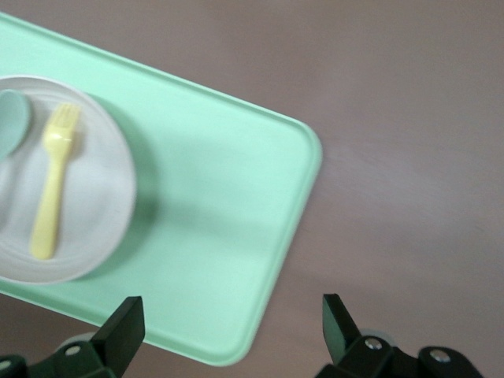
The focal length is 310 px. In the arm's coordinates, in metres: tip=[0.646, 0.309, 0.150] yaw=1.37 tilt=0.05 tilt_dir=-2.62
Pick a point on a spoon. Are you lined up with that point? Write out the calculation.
Spoon: pixel (14, 105)
Going straight down, the gripper lands at: (247, 238)
Offset right in the picture ≈ -0.216 m
Offset up in the picture ≈ 0.133 m
Picture right, in the arm's axes = (cos(yaw), sin(yaw)) = (cos(1.37), sin(1.37)) = (0.199, 0.980)
Picture up, in the arm's axes = (-sin(yaw), cos(yaw)) = (-0.980, 0.199)
Move = offset right · picture right + offset up · picture up = -0.216 · (0.199, 0.980) + 0.133 · (-0.980, 0.199) = (-0.173, -0.185) m
Goal = tip + move = (0.646, 0.309) + (-0.173, -0.185) = (0.473, 0.124) m
Length of the move = √((-0.173)² + (-0.185)²) = 0.253 m
Lined up (within 0.02 m)? 0.253 ≥ 0.02, so no
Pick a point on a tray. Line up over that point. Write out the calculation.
Tray: pixel (226, 165)
Going straight down, the gripper lands at: (247, 238)
Offset right in the picture ≈ -0.019 m
Offset up in the picture ≈ 0.074 m
Picture right, in the arm's axes = (cos(yaw), sin(yaw)) = (cos(1.37), sin(1.37)) = (0.199, 0.980)
Picture up, in the arm's axes = (-sin(yaw), cos(yaw)) = (-0.980, 0.199)
Move = offset right · picture right + offset up · picture up = -0.019 · (0.199, 0.980) + 0.074 · (-0.980, 0.199) = (-0.076, -0.004) m
Goal = tip + move = (0.646, 0.309) + (-0.076, -0.004) = (0.570, 0.305) m
Length of the move = √((-0.076)² + (-0.004)²) = 0.076 m
Lined up already (within 0.02 m)? 0.076 ≥ 0.02, so no
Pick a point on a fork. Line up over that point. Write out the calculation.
Fork: pixel (58, 138)
Going straight down, the gripper lands at: (247, 238)
Offset right in the picture ≈ -0.179 m
Offset up in the picture ≈ 0.102 m
Picture right, in the arm's axes = (cos(yaw), sin(yaw)) = (cos(1.37), sin(1.37)) = (0.199, 0.980)
Picture up, in the arm's axes = (-sin(yaw), cos(yaw)) = (-0.980, 0.199)
Move = offset right · picture right + offset up · picture up = -0.179 · (0.199, 0.980) + 0.102 · (-0.980, 0.199) = (-0.136, -0.155) m
Goal = tip + move = (0.646, 0.309) + (-0.136, -0.155) = (0.510, 0.154) m
Length of the move = √((-0.136)² + (-0.155)²) = 0.206 m
Lined up already (within 0.02 m)? 0.206 ≥ 0.02, so no
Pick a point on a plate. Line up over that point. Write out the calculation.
Plate: pixel (100, 183)
Going straight down, the gripper lands at: (247, 238)
Offset right in the picture ≈ -0.147 m
Offset up in the picture ≈ 0.058 m
Picture right, in the arm's axes = (cos(yaw), sin(yaw)) = (cos(1.37), sin(1.37)) = (0.199, 0.980)
Picture up, in the arm's axes = (-sin(yaw), cos(yaw)) = (-0.980, 0.199)
Move = offset right · picture right + offset up · picture up = -0.147 · (0.199, 0.980) + 0.058 · (-0.980, 0.199) = (-0.086, -0.133) m
Goal = tip + move = (0.646, 0.309) + (-0.086, -0.133) = (0.560, 0.176) m
Length of the move = √((-0.086)² + (-0.133)²) = 0.158 m
Lined up already (within 0.02 m)? 0.158 ≥ 0.02, so no
